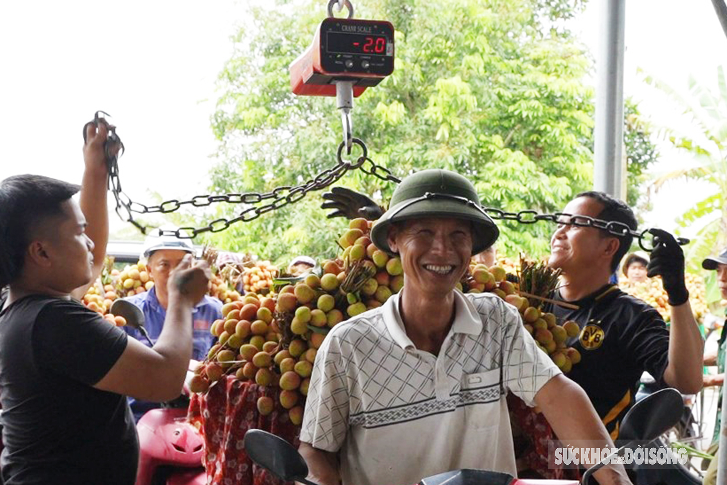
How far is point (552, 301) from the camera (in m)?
2.898
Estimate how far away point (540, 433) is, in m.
2.549
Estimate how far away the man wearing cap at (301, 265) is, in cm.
669.5
